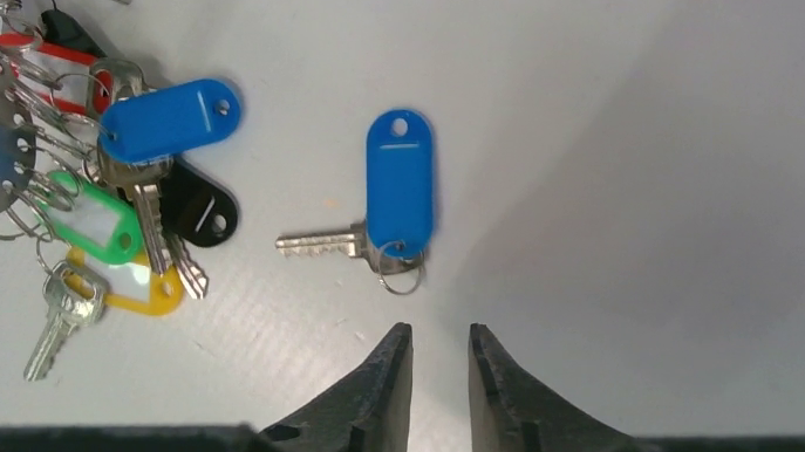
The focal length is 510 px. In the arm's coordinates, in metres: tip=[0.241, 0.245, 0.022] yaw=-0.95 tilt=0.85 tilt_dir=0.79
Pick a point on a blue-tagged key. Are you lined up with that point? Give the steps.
Blue-tagged key: pixel (179, 117)
Spot straight below the gripper: (449, 323)
Error right in the image ≈ -0.091 m
Error up in the image ≈ 0.069 m
Image right, in the arm's axes = (cos(yaw), sin(yaw)) = (cos(-0.95), sin(-0.95)) = (0.582, -0.813)
Image up, in the arm's axes = (-sin(yaw), cos(yaw)) = (0.813, 0.582)
Move = error right × image right + error up × image up = -0.091 × (0.582, -0.813) + 0.069 × (0.813, 0.582) = (0.003, 0.114) m
New position = tip + move = (0.241, 0.245) + (0.003, 0.114) = (0.244, 0.359) m
Distance to move = √(0.003² + 0.114²) = 0.114 m
Lined up (within 0.02 m)? 0.114 ≥ 0.02, so no
